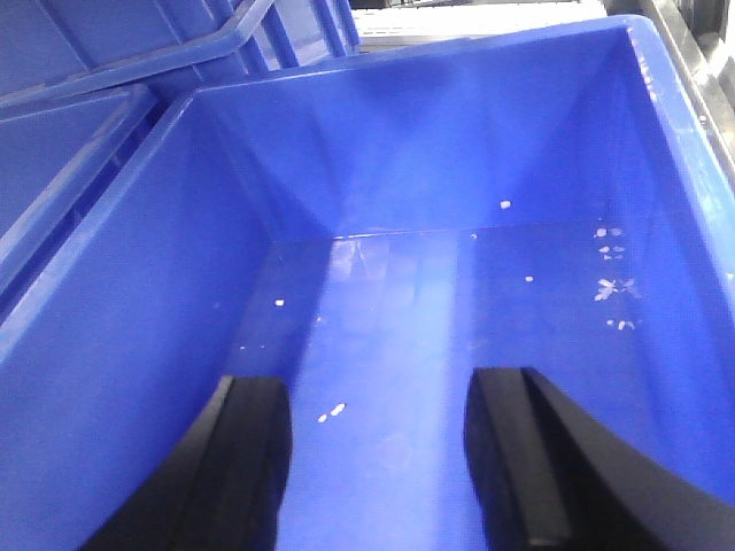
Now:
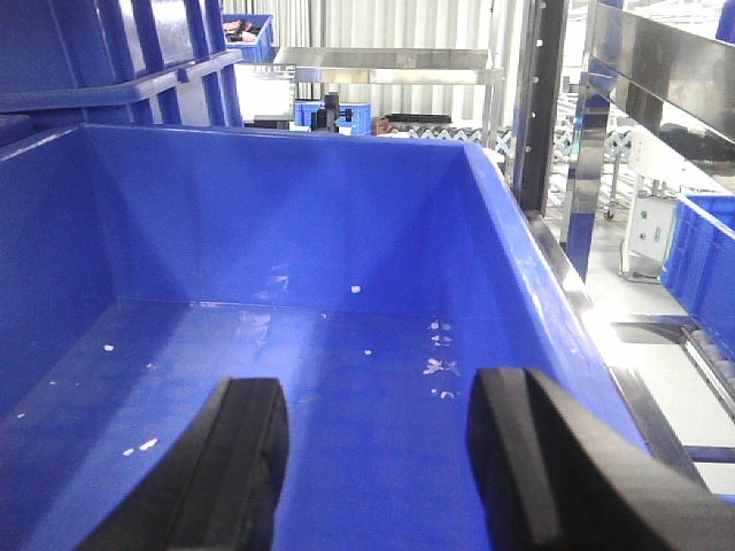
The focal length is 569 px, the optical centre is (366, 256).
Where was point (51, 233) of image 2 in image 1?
[201, 214]
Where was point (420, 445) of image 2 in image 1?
[604, 392]
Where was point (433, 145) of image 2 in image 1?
[587, 31]
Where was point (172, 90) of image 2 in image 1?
[272, 8]
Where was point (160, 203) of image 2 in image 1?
[289, 152]
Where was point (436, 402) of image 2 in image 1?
[615, 336]
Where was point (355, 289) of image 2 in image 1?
[504, 205]
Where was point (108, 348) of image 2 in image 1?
[279, 303]
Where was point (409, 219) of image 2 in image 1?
[561, 124]
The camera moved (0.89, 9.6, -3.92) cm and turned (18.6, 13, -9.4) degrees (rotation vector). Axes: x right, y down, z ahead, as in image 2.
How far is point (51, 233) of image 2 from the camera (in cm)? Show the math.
Same point in image 1: (201, 214)
Lens distortion: small
Without the rotation = (201, 214) rotated by (-18.6, -13, 9.4) degrees = (37, 365)
Parallax in y = 365 - 233 = 132 px
Pixels from centre = 365 - 256 = 109 px
Depth = (focal length · move down - pixels from centre · move ahead) / parallax = (569 · 9.6 - 109 · (-3.92)) / 132 = (5462.4 - (-427.28)) / 132 = 5889.68 / 132 = 44.6 cm
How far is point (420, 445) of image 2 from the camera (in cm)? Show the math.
Same point in image 1: (604, 392)
Lens distortion: small
Without the rotation = (604, 392) rotated by (-18.6, -13, 9.4) degrees = (444, 626)
Parallax in y = 626 - 445 = 181 px
Pixels from centre = 626 - 256 = 370 px
Depth = (focal length · move down - pixels from centre · move ahead) / parallax = (569 · 9.6 - 370 · (-3.92)) / 181 = (5462.4 - (-1450.4)) / 181 = 6912.8 / 181 = 38.2 cm
